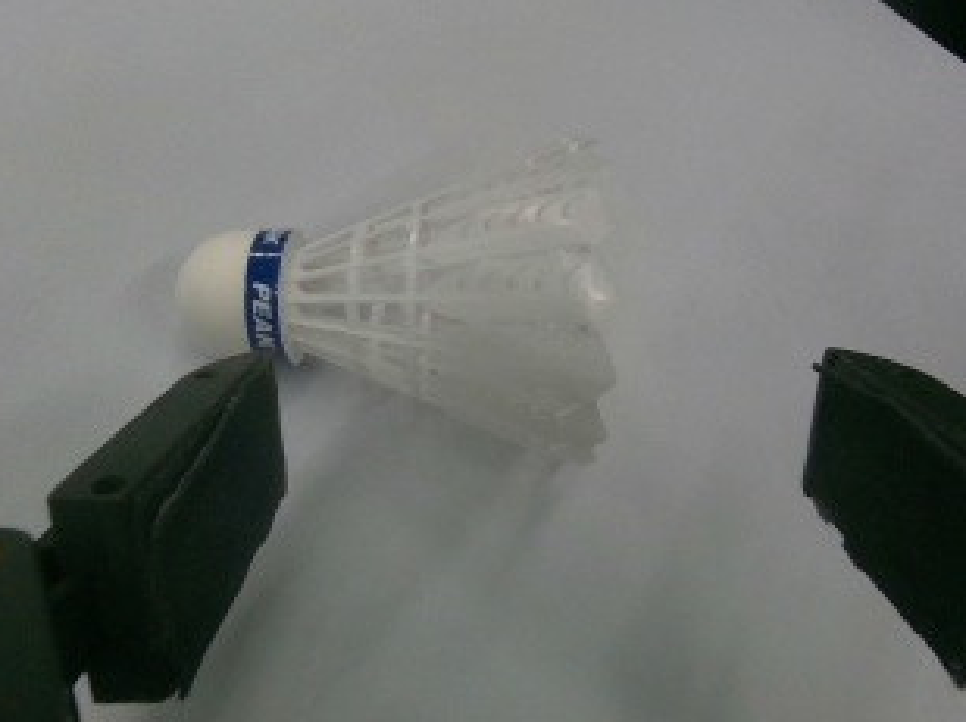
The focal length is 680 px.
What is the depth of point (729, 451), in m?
0.164
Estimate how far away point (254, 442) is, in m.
0.088
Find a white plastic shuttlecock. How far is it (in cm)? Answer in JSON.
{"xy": [448, 298], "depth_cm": 11.2}
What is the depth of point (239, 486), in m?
0.083
